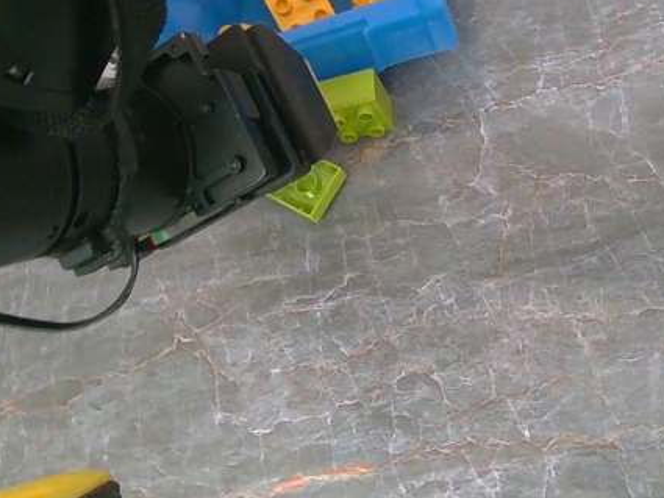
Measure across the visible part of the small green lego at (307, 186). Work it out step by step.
True size ~ 3.2 cm
Endpoints: (292, 210), (323, 162)
Apparent size = sqrt((323 - 292)**2 + (210 - 162)**2) = 57 px
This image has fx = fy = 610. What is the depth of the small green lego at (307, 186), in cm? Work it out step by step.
Distance from the camera = focal length * true size / apparent size = 610 * 3.2 / 57 = 34.2 cm
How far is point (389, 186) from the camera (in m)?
0.329
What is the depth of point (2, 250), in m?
0.157
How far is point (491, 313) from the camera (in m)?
0.292
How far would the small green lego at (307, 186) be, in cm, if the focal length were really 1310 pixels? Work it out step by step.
Distance from the camera = focal length * true size / apparent size = 1310 * 3.2 / 57 = 73.5 cm
